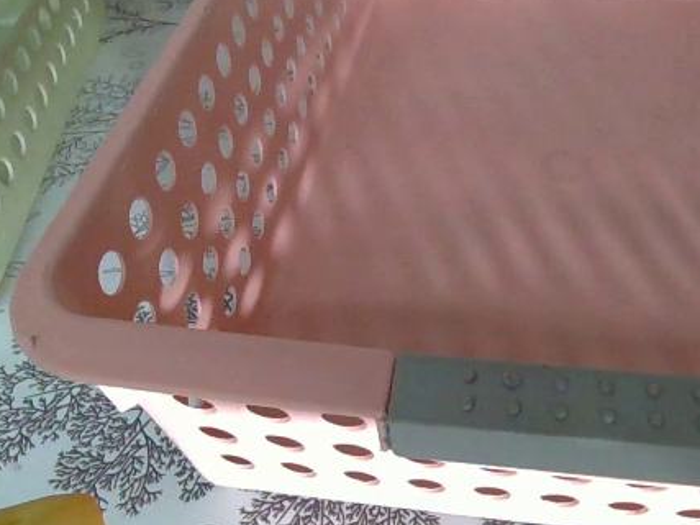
point <304, 320> z distance from camera (centimeters) ... 19.9
point <338, 353> or the pink basket at <215, 215> nearer camera ... point <338, 353>
point <268, 164> camera depth (centimeters) ... 20.7
more distant of point <461, 430> / point <133, 289> ... point <133, 289>
point <464, 232> distance from lens (centimeters) ... 21.5
